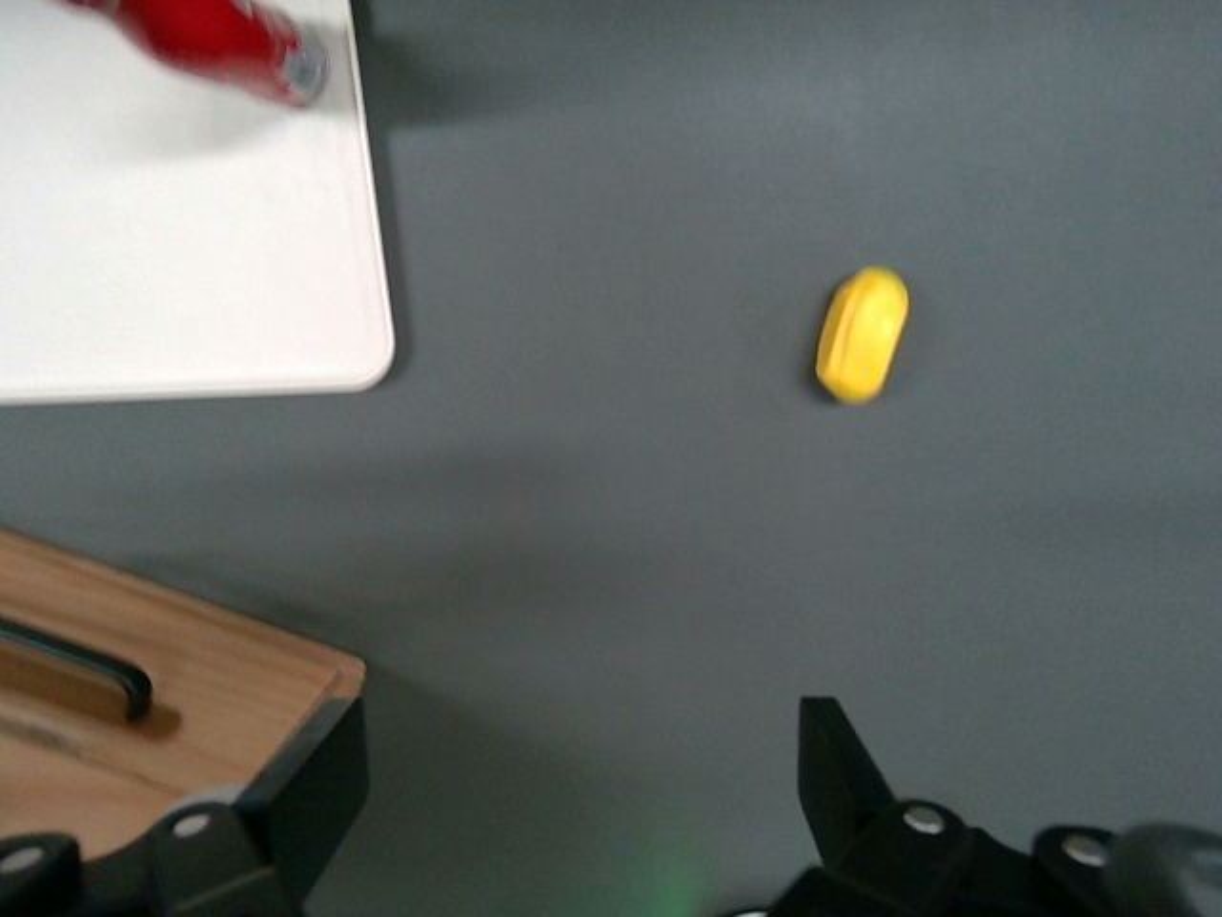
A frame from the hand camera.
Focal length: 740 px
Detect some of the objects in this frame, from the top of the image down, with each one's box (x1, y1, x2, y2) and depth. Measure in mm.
red bottle: [67, 0, 328, 107]; 365 mm
white tray: [0, 0, 393, 403]; 479 mm
yellow plastic object: [815, 267, 909, 403]; 438 mm

